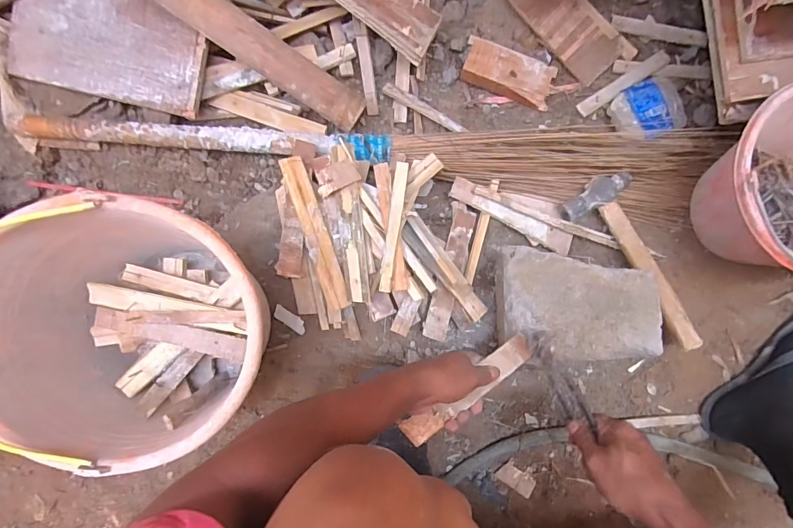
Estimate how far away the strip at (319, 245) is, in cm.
62.1
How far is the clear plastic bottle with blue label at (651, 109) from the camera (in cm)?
69.7
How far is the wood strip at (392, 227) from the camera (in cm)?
58.3
